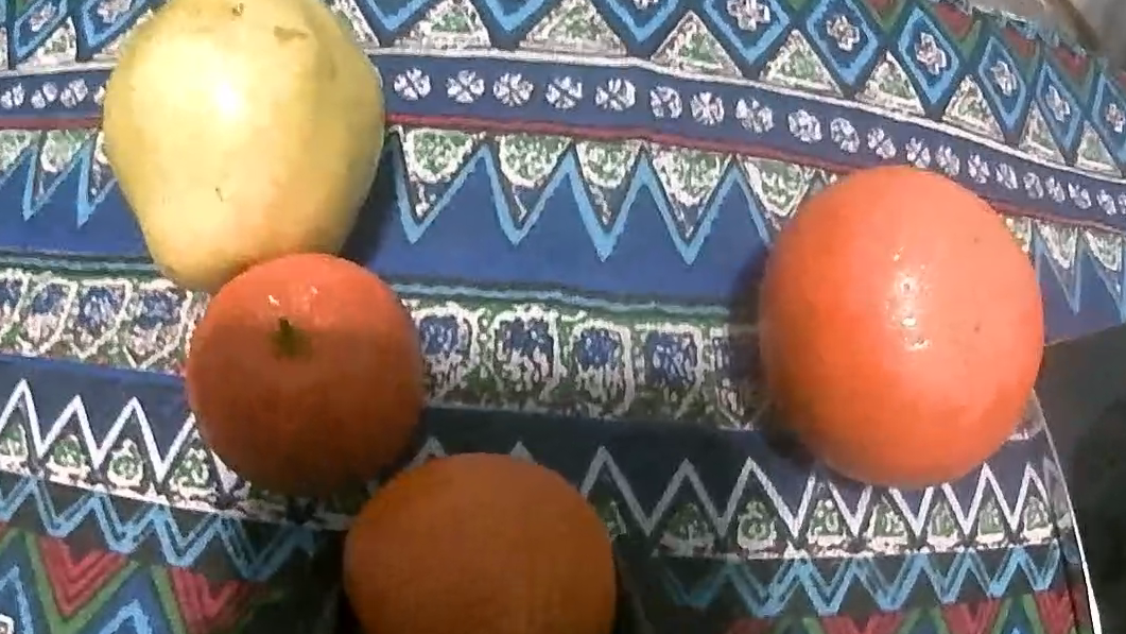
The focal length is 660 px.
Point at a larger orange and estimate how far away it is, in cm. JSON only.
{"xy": [898, 323], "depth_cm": 10.1}
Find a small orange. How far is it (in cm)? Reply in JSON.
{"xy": [479, 594], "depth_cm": 8.9}
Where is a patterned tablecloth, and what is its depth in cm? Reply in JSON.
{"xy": [617, 233], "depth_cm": 16.0}
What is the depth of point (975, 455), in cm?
10.3
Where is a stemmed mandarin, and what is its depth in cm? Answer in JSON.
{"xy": [304, 371], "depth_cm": 10.5}
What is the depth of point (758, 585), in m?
0.129
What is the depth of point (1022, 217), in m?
0.159
